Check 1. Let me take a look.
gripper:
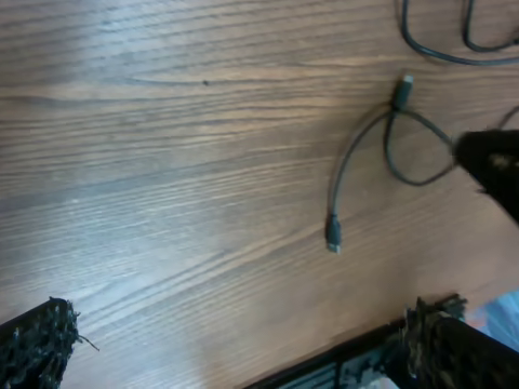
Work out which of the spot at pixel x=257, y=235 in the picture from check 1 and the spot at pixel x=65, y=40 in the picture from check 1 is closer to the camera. That's the spot at pixel x=65, y=40 in the picture from check 1.
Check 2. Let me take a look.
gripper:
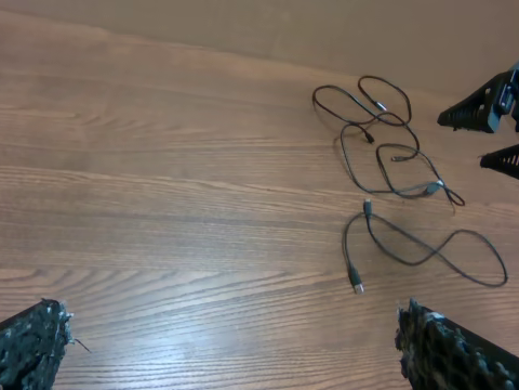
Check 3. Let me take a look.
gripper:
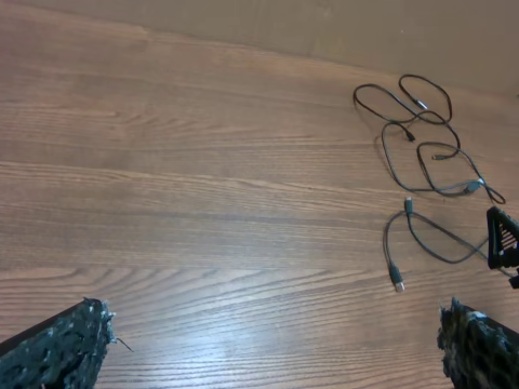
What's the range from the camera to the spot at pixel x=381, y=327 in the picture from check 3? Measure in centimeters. The camera is 52.8 cm from the spot at pixel x=381, y=327 in the picture from check 3.
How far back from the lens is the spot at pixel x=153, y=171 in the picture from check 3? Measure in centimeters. 58.1 cm.
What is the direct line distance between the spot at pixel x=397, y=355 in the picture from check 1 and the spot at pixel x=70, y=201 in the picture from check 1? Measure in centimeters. Estimated: 44.0 cm.
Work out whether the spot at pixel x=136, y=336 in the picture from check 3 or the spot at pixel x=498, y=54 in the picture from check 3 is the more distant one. The spot at pixel x=498, y=54 in the picture from check 3 is further away.
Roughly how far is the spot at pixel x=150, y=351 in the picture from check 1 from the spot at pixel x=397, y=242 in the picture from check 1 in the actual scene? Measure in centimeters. Close to 31.8 cm.
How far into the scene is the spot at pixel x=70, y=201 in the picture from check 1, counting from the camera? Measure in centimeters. 25.6 cm, roughly.
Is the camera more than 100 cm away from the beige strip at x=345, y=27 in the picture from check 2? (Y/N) N.
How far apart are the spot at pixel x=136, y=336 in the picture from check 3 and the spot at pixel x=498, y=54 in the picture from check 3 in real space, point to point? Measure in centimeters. About 103.3 cm, straight-line.
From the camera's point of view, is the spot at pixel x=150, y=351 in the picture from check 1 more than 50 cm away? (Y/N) N.
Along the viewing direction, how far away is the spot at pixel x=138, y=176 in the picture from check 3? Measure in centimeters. It's roughly 56.9 cm from the lens.
